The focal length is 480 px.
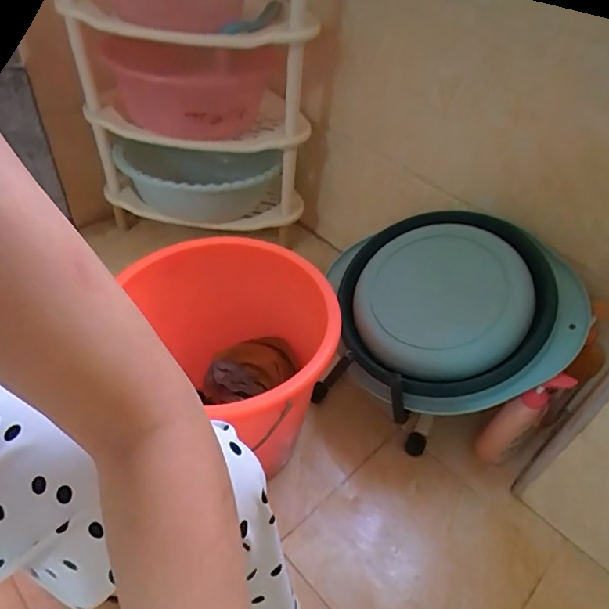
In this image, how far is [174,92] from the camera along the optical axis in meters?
0.887

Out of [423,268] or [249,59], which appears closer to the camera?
[423,268]

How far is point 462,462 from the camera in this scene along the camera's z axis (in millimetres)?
830

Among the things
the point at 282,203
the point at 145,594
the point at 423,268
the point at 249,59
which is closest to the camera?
the point at 145,594

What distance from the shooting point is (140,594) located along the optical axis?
241 millimetres

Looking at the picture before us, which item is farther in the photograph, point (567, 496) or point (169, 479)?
point (567, 496)

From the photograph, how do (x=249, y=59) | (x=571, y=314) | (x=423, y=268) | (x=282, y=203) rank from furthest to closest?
(x=282, y=203)
(x=249, y=59)
(x=423, y=268)
(x=571, y=314)

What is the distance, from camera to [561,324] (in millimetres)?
726

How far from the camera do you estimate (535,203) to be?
929mm

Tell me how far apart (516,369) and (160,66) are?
0.846 meters

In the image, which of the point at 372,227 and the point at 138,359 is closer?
the point at 138,359

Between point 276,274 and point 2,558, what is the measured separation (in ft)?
1.548

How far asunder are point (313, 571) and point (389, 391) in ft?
0.922

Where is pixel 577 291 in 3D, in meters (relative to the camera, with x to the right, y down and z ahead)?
(0.417, -0.020, 0.734)

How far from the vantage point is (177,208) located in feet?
3.436

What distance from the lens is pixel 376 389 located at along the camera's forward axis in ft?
2.460

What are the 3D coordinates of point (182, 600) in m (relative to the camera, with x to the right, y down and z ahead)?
(-0.059, 0.144, 0.233)

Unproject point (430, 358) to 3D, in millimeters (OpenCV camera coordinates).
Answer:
(190, 81, 721)

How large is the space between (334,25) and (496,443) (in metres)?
0.793

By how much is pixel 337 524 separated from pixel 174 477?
1.903 feet

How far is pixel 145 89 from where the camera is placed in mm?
897

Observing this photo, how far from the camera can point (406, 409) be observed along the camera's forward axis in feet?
2.387

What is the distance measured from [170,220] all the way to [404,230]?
0.526 m
